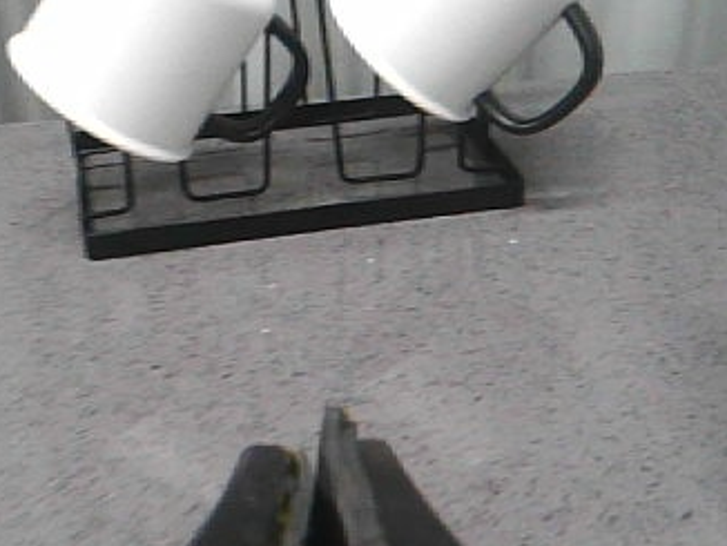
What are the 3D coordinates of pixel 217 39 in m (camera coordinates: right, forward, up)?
(-0.062, 0.461, 0.099)

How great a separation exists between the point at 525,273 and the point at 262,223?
13.0cm

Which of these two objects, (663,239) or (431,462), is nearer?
(431,462)

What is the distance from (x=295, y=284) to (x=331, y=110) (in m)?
0.180

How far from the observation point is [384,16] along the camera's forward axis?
0.490m

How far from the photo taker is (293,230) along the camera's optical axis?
545mm

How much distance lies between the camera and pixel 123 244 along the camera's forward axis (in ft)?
1.729

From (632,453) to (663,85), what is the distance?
358mm

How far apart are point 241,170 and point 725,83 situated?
1.038 ft

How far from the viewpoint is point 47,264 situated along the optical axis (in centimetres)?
52.6

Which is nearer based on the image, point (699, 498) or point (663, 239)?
point (699, 498)

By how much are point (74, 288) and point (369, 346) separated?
0.478 ft

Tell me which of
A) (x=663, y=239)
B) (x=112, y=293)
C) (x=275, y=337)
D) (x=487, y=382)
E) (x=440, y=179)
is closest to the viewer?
(x=487, y=382)

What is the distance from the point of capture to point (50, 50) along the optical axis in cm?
45.8

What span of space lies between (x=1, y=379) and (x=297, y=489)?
36.7cm

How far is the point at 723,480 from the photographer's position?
39.4cm

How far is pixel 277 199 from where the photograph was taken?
574mm

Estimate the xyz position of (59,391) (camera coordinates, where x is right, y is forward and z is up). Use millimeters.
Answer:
(-123, 439, -48)

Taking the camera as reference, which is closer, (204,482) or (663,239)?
(204,482)

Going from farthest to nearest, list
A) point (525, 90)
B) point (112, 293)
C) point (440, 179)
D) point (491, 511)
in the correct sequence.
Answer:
1. point (525, 90)
2. point (440, 179)
3. point (112, 293)
4. point (491, 511)

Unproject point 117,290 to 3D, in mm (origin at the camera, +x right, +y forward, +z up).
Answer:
(-115, 504, -8)

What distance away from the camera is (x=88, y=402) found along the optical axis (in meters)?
0.433

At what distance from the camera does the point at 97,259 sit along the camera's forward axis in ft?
1.730
